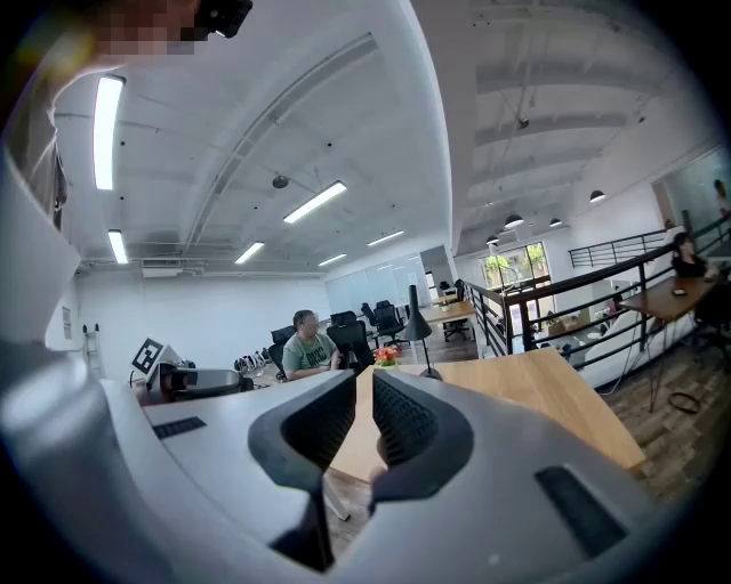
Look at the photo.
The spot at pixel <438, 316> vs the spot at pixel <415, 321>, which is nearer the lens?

The spot at pixel <415, 321>.

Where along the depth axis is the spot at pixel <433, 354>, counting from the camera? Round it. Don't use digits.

Nine feet.

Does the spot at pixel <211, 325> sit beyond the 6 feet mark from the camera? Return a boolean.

True

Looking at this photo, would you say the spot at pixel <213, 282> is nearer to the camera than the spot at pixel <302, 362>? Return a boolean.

False

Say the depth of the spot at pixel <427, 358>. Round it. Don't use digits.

Three feet.

